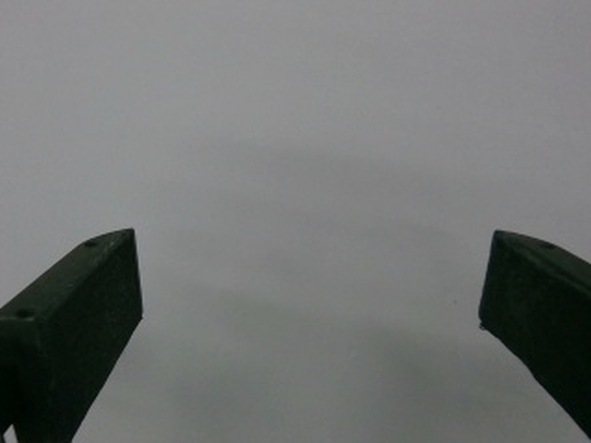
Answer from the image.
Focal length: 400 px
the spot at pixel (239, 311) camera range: 5 inches
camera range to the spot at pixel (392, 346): 5 inches
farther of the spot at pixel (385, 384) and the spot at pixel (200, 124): the spot at pixel (200, 124)
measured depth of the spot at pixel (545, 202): 6 inches
